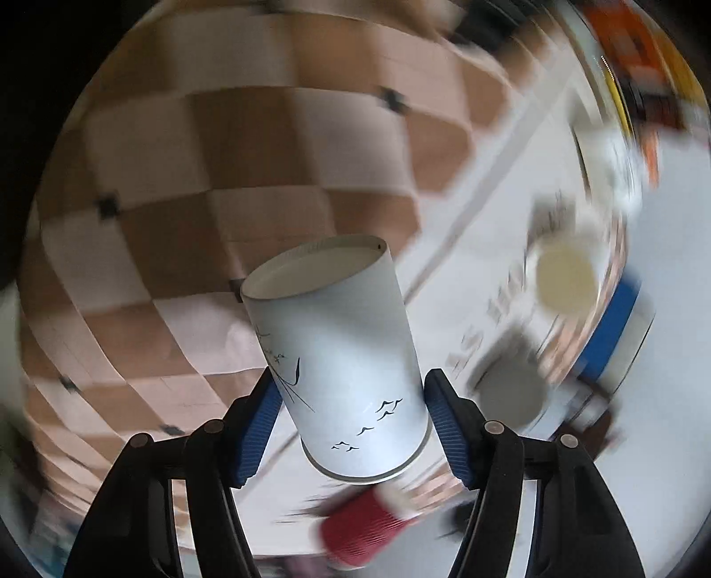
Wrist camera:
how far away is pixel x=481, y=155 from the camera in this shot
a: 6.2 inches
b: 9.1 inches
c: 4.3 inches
a
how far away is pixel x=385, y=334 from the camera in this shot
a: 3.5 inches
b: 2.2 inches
a
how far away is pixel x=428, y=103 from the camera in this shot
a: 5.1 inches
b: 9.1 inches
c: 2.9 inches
a
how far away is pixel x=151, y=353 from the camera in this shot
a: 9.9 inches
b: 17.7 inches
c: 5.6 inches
c
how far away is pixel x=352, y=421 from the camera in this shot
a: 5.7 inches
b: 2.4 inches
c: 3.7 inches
c
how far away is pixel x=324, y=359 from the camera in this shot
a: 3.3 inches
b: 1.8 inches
a
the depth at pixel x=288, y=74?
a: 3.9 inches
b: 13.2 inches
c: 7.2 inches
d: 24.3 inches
a
